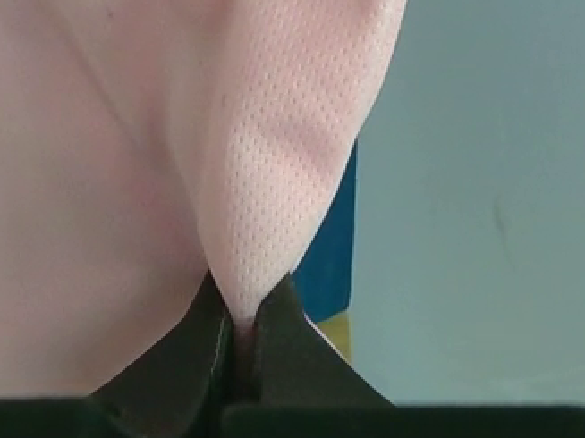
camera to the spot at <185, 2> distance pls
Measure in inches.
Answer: approx. 5.2in
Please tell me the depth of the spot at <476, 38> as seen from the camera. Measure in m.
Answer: approx. 0.365m
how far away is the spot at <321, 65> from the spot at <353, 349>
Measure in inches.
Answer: approx. 13.4in
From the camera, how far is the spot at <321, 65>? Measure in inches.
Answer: approx. 4.6in
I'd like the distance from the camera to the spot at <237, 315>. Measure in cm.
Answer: approx. 11.2cm
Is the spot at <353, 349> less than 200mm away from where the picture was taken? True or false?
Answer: false
